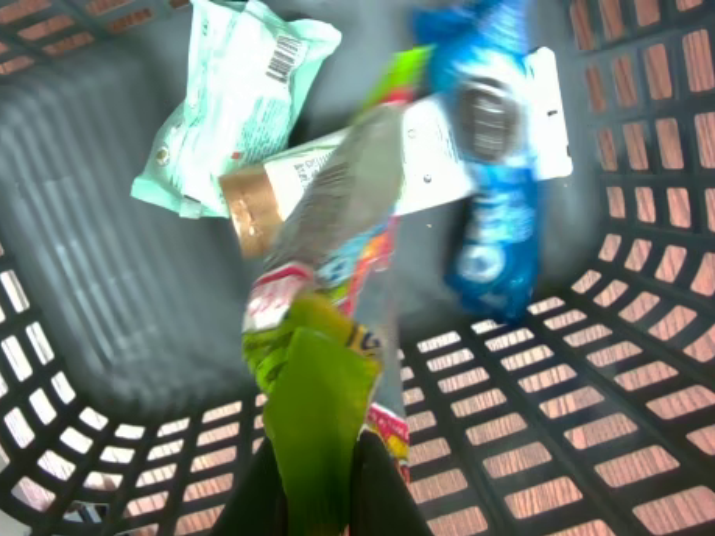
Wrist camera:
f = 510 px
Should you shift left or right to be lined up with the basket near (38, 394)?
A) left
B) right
A) left
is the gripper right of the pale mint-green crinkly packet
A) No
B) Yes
B) Yes
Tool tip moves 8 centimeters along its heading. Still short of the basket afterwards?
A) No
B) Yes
B) Yes
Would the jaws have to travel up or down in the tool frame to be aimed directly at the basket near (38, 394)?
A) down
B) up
A) down
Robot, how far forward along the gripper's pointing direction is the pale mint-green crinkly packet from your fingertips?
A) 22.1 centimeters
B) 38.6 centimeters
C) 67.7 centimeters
A) 22.1 centimeters
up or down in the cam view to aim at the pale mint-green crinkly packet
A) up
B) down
A) up
